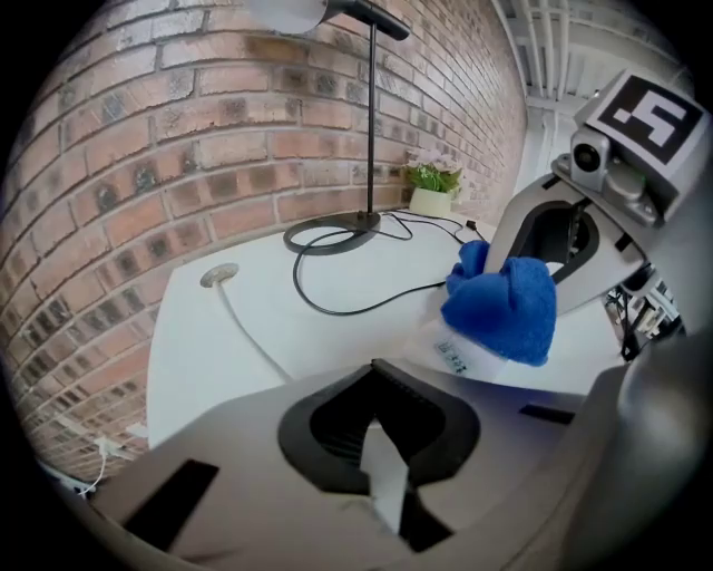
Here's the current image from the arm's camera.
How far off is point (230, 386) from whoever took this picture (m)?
0.086m

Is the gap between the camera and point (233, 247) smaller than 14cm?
no

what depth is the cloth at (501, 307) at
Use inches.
2.7in

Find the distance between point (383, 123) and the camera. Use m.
0.325m

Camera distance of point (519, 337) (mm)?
64mm

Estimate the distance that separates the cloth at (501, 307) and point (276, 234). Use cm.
34.9cm

